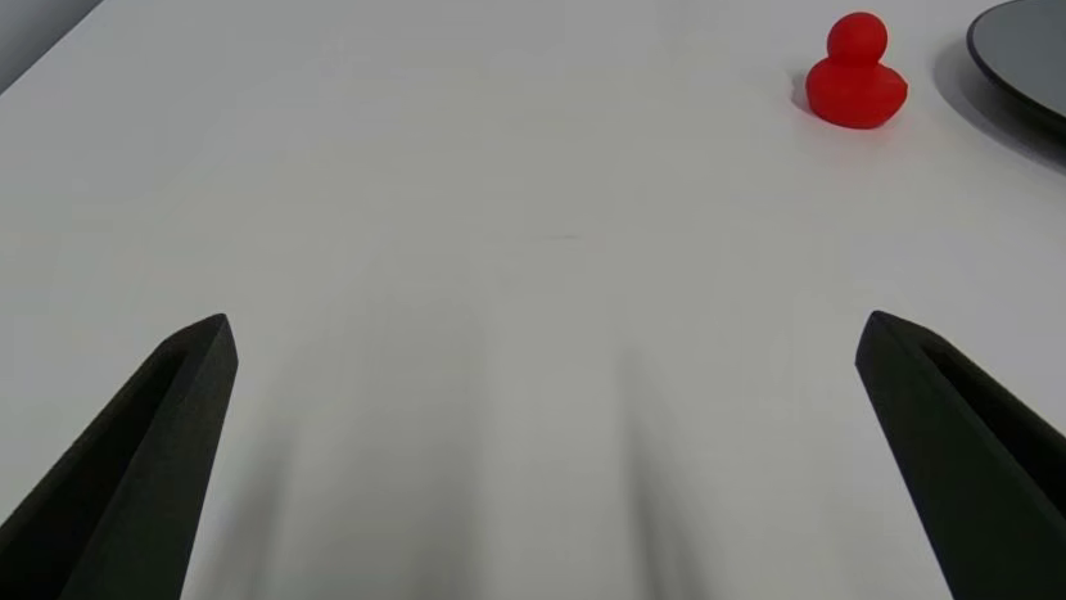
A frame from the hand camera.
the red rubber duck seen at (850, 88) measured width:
0.041 m
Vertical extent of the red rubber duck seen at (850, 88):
0.042 m
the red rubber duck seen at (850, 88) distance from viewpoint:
0.383 m
